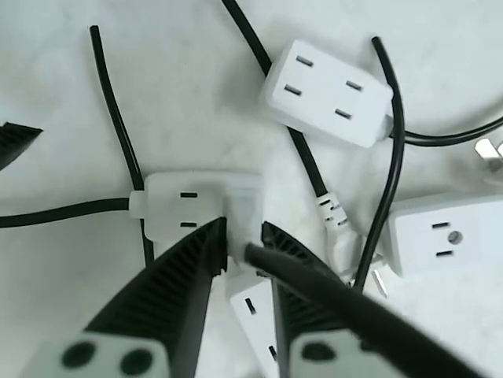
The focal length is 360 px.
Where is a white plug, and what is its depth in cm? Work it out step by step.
Position in the image: (315, 94)
Edges: (312, 133), (346, 64)
Size in the image = √((346 − 312)² + (133 − 64)²) = 77 px
True size ≈ 2.9 cm
Depth = focal length × true size / size in the image = 360 × 2.9 / 77 = 13.6 cm
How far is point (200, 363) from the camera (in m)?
0.17
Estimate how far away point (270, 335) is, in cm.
15.1
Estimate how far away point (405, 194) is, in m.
0.17
